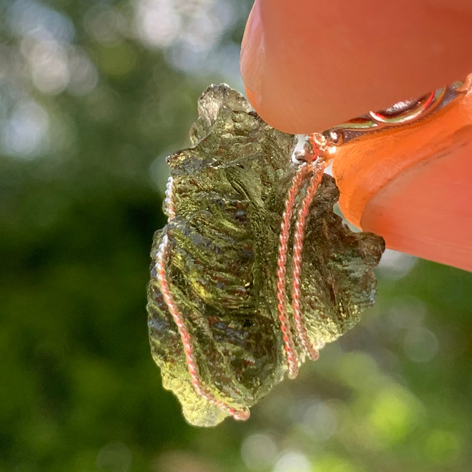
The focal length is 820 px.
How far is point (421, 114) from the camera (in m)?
0.063
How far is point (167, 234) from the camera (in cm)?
6.3
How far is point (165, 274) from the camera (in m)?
0.062
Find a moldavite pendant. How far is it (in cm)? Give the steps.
Position in the image: (249, 264)
Opposite edges: (235, 417), (244, 98)
Span in pixels = √((244 - 235)² + (417 - 98)²) = 319 px
True span ≈ 2.5 cm
Depth = focal length × true span / span in pixels = 820 × 2.5 / 319 = 6.4 cm
